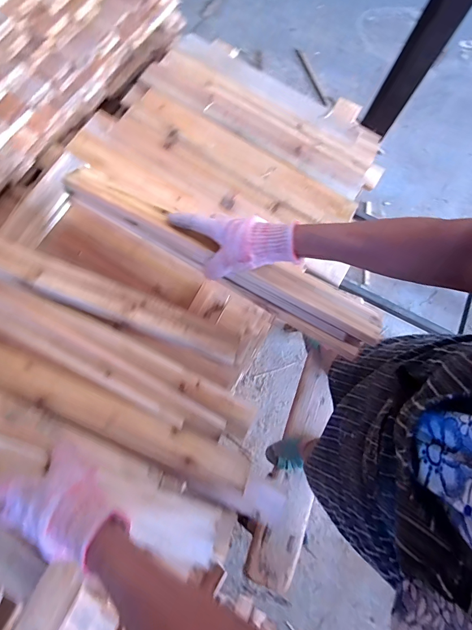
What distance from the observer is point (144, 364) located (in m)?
0.540

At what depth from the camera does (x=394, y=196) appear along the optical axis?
1944mm

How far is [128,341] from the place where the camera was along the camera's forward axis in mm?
542

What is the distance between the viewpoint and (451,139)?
2.027m

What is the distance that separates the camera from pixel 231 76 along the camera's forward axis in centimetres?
67.1

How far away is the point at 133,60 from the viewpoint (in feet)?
2.221

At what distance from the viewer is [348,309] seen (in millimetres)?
490

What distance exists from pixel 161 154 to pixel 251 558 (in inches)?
47.29

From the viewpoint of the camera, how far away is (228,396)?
0.539 m

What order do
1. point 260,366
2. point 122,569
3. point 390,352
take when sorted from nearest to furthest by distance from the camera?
point 122,569 < point 390,352 < point 260,366

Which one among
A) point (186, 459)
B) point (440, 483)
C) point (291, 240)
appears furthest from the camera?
point (186, 459)

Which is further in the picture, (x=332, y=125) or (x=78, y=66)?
(x=332, y=125)

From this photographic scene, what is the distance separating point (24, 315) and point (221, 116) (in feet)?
1.646

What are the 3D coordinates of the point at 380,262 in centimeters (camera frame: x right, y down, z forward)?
(17.2, -6.5, 42.3)

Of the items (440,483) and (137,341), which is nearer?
(440,483)

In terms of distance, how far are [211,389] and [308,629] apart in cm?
145.0

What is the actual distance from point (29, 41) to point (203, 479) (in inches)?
25.74

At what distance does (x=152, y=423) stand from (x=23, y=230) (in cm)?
36.6

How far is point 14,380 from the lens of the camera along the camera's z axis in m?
0.503

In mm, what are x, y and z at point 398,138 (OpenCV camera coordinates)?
(968, -1053, 2004)

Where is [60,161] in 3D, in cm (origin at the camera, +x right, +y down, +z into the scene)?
(-31.4, -27.7, 60.9)

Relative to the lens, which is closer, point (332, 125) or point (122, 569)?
point (122, 569)

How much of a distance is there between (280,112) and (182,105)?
0.650 feet
